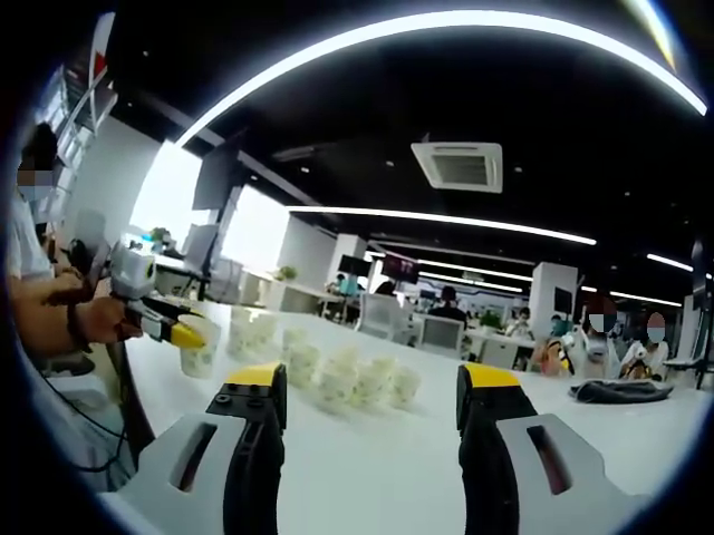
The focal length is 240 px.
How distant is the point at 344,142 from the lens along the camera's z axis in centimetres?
305.2

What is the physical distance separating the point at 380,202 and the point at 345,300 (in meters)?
2.072

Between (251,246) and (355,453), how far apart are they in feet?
19.211

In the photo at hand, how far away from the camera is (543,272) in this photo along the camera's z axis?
178.56 inches

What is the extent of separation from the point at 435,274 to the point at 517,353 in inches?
158.26

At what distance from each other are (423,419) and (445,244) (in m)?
5.862

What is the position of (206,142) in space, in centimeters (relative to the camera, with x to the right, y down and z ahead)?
(-317.9, -231.0, 339.7)

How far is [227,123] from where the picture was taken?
2.903 meters

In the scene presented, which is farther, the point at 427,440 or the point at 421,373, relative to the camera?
the point at 421,373

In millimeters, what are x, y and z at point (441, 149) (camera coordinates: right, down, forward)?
(735, -1118, 2142)

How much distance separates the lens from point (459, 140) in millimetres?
1989

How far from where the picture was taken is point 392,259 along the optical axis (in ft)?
10.972

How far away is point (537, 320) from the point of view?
425.8cm

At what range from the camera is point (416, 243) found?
624.5cm

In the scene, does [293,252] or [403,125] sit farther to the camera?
[293,252]

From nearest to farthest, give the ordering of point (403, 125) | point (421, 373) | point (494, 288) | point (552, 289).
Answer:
point (421, 373), point (403, 125), point (552, 289), point (494, 288)

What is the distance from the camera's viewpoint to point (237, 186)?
15.708ft
